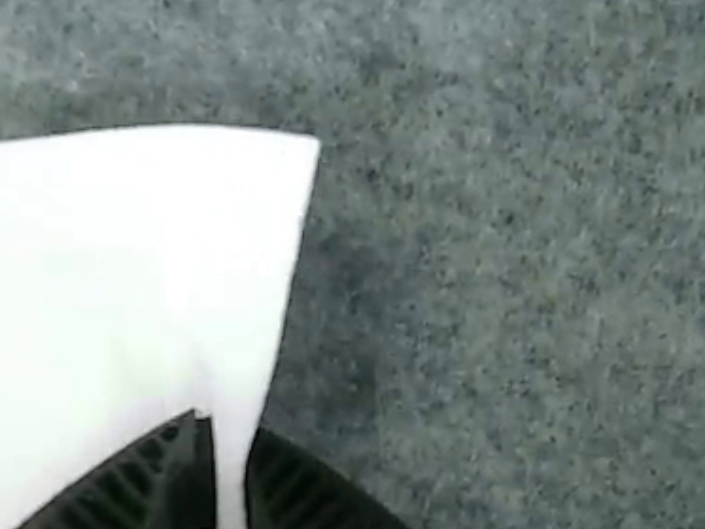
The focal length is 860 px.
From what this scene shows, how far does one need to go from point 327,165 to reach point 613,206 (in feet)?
0.174

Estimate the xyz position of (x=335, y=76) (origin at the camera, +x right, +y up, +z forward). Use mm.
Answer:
(-3, 32, 148)

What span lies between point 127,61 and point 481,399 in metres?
0.084

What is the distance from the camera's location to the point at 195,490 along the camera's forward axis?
4.71 inches

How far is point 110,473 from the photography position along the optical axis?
10.9 centimetres

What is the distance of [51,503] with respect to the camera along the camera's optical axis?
4.05 inches

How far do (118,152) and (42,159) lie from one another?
0.011m

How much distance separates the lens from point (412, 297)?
152 millimetres

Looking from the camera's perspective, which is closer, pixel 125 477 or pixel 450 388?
pixel 125 477

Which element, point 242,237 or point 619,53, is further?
point 619,53

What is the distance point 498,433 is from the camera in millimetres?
156

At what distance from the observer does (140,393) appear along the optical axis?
12.8 cm

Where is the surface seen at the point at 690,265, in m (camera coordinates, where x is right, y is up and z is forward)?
(0.062, 0.000, 0.165)

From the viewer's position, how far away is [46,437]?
0.125 m

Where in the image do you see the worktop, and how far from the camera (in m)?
[588,167], 0.160 m

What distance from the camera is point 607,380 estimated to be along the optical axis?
0.529 feet

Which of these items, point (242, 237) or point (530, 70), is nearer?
point (242, 237)

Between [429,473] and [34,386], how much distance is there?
70mm
